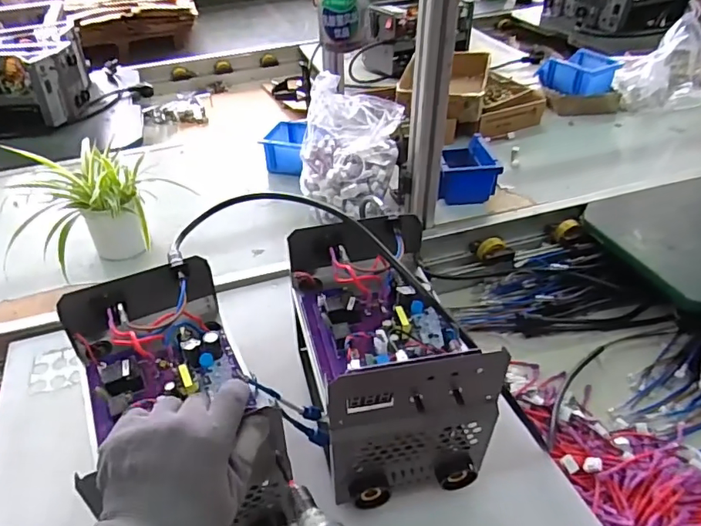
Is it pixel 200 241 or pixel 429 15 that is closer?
pixel 429 15

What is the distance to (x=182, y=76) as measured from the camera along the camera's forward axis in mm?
1621

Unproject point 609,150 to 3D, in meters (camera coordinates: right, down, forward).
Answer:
(0.578, -0.252, 1.217)

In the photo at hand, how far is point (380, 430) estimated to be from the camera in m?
0.458

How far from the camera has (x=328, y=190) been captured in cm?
80.2

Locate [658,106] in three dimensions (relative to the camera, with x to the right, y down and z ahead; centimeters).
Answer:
(64.8, -33.1, 115.8)

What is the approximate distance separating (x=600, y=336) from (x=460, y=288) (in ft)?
0.682

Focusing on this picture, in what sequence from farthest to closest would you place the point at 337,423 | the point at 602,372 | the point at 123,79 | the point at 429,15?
the point at 123,79 → the point at 602,372 → the point at 429,15 → the point at 337,423

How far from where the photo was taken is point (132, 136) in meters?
1.186

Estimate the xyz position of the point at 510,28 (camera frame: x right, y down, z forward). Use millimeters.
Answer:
(542, -801, 1825)

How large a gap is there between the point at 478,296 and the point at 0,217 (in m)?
0.907

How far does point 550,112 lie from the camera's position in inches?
46.87

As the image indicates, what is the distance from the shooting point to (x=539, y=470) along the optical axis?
53.3 centimetres

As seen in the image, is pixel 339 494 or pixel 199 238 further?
pixel 199 238

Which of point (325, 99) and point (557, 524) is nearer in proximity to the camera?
point (557, 524)

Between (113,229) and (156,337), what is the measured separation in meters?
0.384

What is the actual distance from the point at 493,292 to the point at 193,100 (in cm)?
107.0

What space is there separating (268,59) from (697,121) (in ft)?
4.010

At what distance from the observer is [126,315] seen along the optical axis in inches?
18.93

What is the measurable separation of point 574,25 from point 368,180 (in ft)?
4.376

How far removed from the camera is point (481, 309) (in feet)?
2.727

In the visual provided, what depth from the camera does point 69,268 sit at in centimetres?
78.8

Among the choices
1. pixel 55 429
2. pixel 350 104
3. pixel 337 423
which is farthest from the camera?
pixel 350 104
